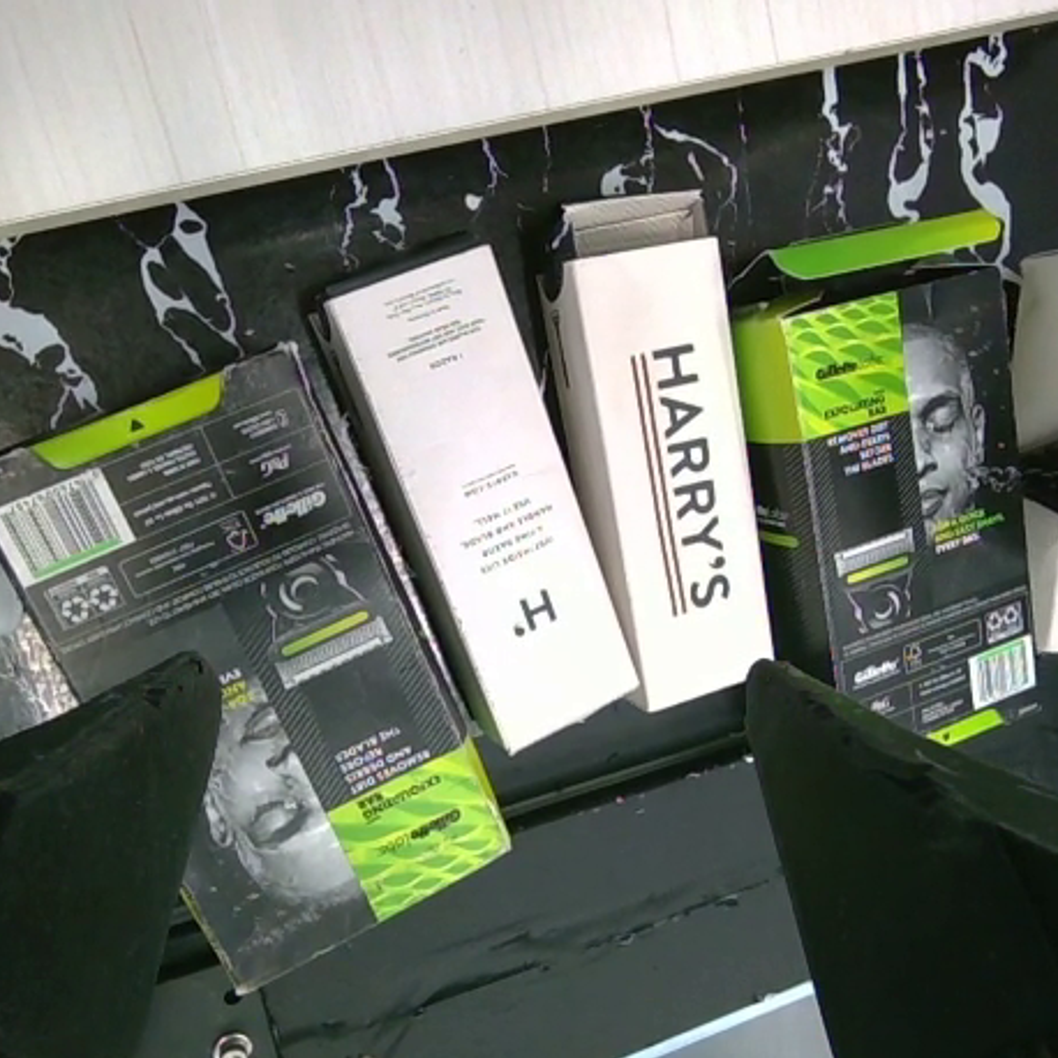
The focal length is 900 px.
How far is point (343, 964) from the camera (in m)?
0.345
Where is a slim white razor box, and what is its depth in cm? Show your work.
Pixel: (638, 301)
Opposite edges: (620, 200), (691, 699)
Size in the image = √((691 - 620)² + (699 - 200)²) = 504 px
True size ≈ 18.0 cm
Depth = focal length × true size / size in the image = 900 × 18.0 / 504 = 32.1 cm
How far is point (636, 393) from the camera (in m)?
0.314
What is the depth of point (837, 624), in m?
0.330
